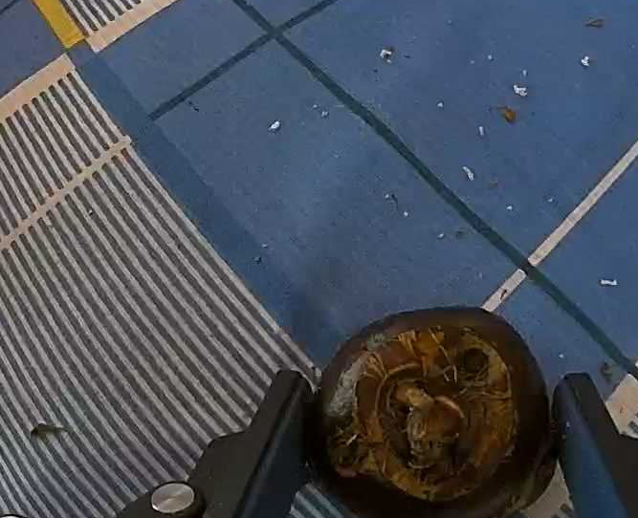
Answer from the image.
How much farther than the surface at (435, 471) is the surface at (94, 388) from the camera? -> 28mm
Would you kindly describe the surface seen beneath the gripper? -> Blue floor with striped sections
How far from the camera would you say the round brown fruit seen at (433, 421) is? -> 102mm
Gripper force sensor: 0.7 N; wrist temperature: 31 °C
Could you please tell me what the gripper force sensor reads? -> The gripper force sensor reads 0.7 N.
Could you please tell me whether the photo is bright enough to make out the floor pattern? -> Yes, it's bright enough
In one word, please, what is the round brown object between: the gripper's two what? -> Fingers
